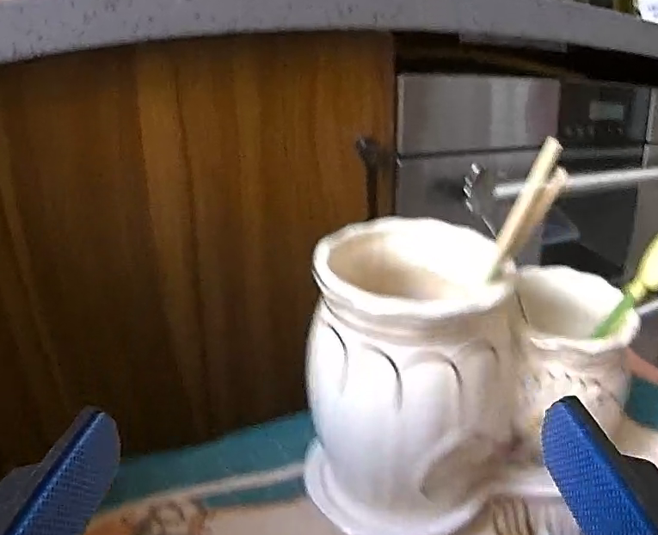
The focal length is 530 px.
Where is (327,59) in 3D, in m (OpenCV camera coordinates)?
(-0.002, -0.168, 0.406)

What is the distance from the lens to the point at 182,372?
46.7cm

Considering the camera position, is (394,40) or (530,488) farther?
(394,40)

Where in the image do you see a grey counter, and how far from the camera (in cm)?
(161,12), 31.8 cm

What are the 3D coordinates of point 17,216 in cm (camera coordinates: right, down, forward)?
(-24.0, -3.9, 35.7)

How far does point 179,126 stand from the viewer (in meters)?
0.38

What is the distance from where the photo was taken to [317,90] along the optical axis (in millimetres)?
414

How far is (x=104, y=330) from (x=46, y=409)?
0.339 ft

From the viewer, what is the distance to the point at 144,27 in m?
0.32

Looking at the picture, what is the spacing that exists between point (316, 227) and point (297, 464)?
0.22m

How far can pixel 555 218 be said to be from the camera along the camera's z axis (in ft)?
1.90

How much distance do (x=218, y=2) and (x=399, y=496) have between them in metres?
0.33

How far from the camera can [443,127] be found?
47.3 centimetres

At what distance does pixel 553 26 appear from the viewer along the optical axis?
44.2cm

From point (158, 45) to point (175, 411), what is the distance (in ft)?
1.08

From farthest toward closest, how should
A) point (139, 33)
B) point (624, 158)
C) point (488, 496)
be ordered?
point (624, 158) > point (139, 33) > point (488, 496)

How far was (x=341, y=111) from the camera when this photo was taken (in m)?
0.43

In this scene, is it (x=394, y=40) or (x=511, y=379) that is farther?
(x=394, y=40)
